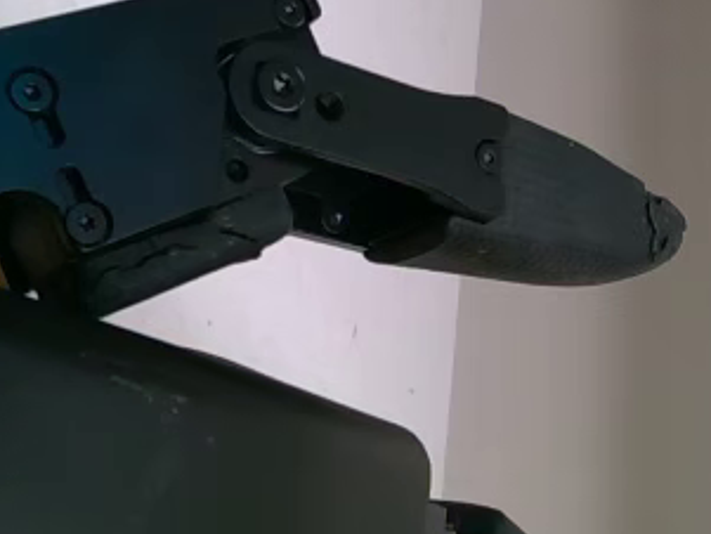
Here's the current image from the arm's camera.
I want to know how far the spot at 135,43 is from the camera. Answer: 8.3 centimeters
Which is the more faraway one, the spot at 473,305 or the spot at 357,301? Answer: the spot at 473,305
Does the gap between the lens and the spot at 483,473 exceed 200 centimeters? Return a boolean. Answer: false
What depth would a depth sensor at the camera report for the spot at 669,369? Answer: 79.5 centimeters
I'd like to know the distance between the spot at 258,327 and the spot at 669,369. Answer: 50.2 centimeters
